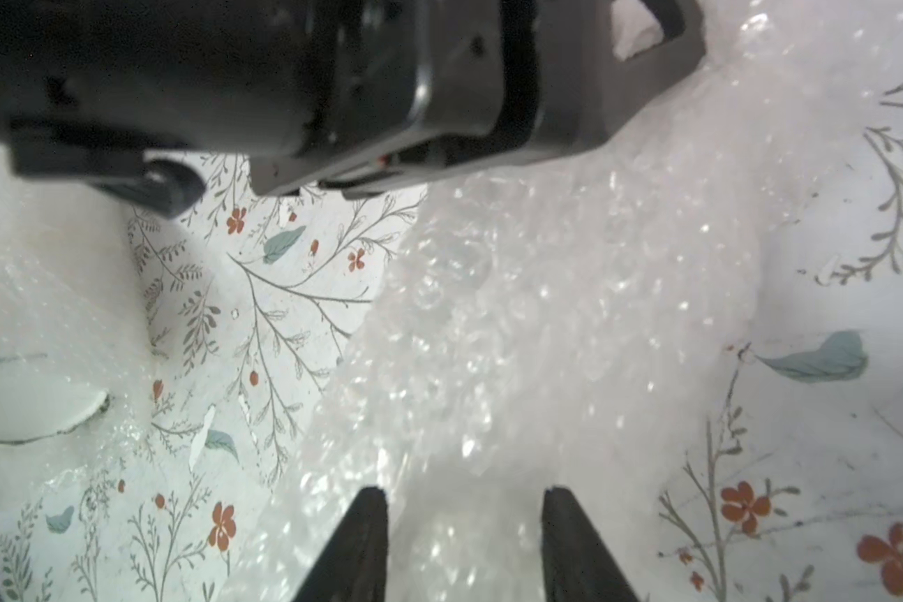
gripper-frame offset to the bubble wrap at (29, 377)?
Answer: left by 217 mm, down by 67 mm, forward by 117 mm
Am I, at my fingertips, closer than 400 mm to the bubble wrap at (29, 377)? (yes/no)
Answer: yes
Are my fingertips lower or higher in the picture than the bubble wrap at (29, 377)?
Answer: lower
